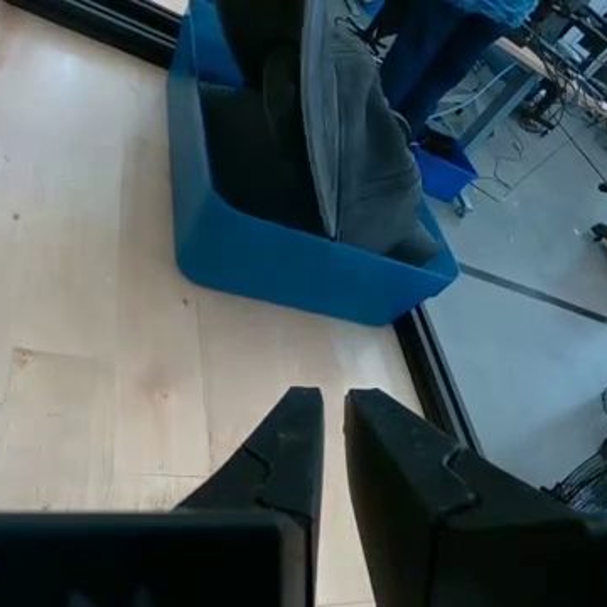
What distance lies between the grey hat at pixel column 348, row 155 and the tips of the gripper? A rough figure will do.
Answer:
0.27 m
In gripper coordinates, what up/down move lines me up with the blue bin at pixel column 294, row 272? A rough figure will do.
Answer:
0.04 m down
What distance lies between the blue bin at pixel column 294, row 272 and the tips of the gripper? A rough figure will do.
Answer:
0.23 m
